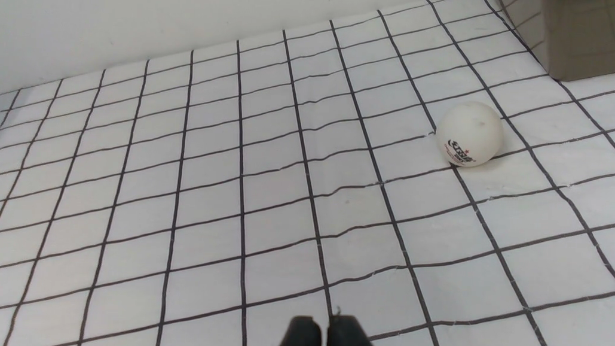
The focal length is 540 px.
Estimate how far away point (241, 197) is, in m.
0.362
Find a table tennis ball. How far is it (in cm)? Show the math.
Pixel: (469, 131)
Edges: (455, 106), (483, 162)
Apparent size = √((483 - 455)² + (162 - 106)²) = 63 px
Actual size ≈ 3.8 cm
Depth = focal length · actual size / apparent size = 540 · 3.8 / 63 = 32.6 cm
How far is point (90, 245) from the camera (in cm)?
35.4
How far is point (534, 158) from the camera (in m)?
0.336
